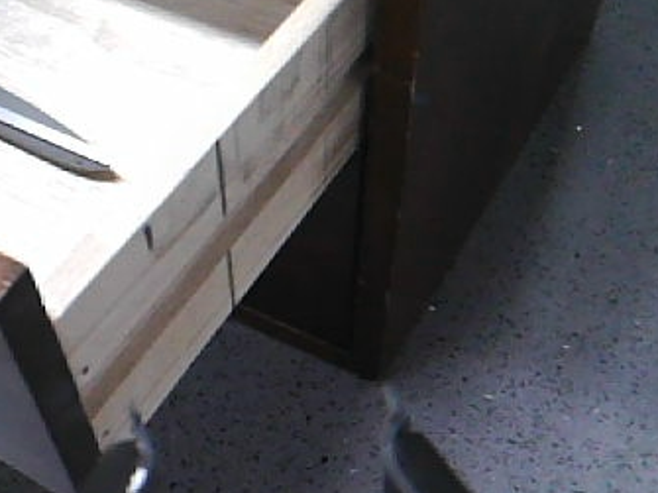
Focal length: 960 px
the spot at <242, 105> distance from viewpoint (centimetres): 20.8
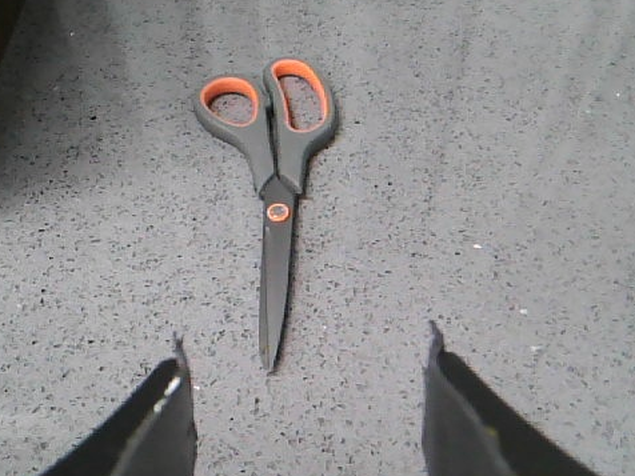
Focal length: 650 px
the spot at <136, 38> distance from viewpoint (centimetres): 41.1
